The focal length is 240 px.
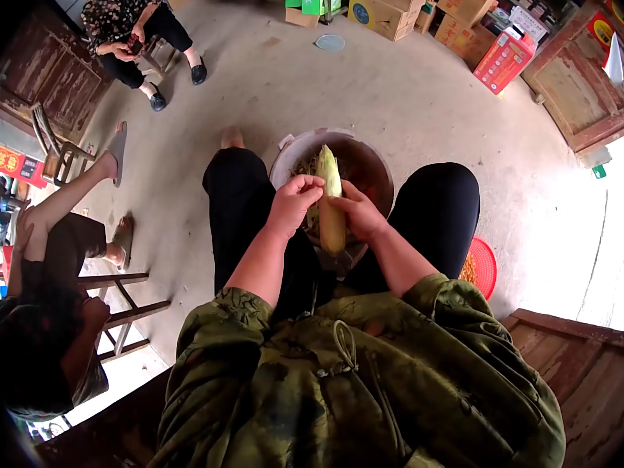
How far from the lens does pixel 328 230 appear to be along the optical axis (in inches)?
18.93

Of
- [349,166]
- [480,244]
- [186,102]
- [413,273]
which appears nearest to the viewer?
[413,273]

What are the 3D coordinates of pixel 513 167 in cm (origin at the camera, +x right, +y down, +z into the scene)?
(109.7, -35.9, 93.7)

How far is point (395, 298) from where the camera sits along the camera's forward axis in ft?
1.076

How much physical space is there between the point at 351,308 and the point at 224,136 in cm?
88.7

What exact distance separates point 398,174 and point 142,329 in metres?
1.371

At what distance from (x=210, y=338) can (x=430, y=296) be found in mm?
321

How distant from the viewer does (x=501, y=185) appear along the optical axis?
915mm

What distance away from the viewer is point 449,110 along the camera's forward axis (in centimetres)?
95.6

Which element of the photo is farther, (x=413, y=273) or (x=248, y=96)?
(x=248, y=96)

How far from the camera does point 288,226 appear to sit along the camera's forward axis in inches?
16.65

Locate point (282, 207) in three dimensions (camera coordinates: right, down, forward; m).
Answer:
(-0.052, -0.047, 0.423)

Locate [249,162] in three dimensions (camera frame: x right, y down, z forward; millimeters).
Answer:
(-137, -153, 492)

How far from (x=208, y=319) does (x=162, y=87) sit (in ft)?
4.613

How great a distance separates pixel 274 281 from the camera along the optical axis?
0.400 metres

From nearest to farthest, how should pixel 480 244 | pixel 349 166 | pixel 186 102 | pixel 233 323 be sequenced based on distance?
pixel 233 323, pixel 349 166, pixel 480 244, pixel 186 102

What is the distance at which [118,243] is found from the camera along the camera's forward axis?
889mm

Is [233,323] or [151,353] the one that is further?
[151,353]

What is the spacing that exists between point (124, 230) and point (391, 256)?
118.6 centimetres

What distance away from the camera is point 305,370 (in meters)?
0.221

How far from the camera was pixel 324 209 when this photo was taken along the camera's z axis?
1.576ft

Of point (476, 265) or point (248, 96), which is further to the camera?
point (248, 96)

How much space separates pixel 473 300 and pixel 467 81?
1.366 metres
